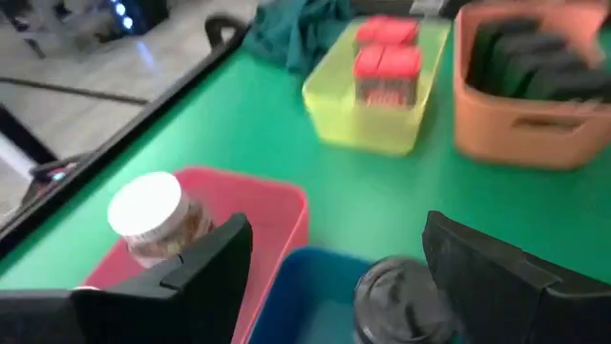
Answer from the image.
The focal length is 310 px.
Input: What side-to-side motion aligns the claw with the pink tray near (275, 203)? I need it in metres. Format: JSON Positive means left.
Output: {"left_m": 0.038}
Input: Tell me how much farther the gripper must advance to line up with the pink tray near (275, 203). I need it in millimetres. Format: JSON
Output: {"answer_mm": 133}
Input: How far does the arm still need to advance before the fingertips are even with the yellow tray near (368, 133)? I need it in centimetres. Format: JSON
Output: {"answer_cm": 22.2}
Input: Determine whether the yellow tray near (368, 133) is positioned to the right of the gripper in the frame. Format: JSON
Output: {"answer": true}
